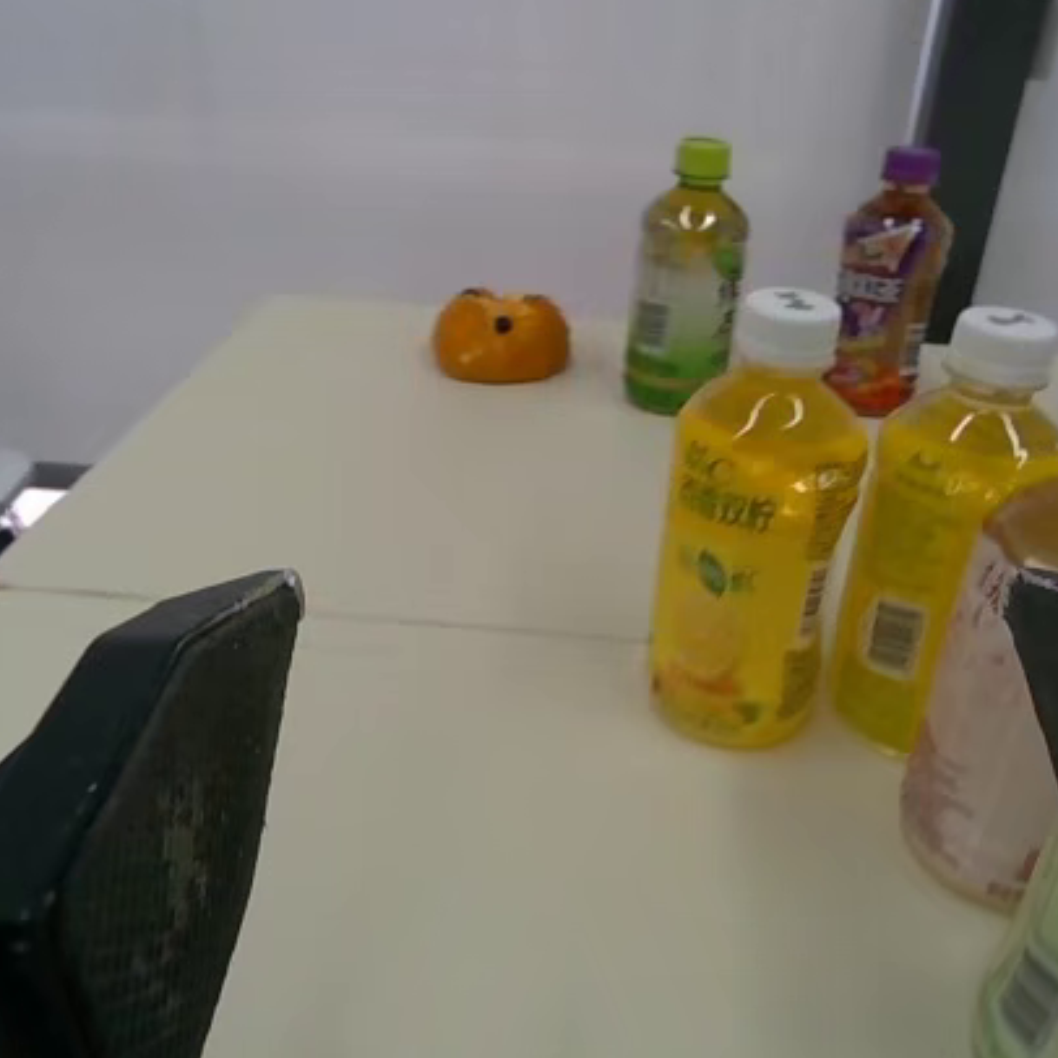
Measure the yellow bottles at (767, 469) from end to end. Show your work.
Real size ≈ 15.5 cm
Endpoints: (729, 749), (792, 289)
Apparent size = √((792 - 729)² + (749 - 289)²) = 464 px
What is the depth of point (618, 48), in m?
0.799
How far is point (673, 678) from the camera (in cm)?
35.6
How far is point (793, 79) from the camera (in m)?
0.809
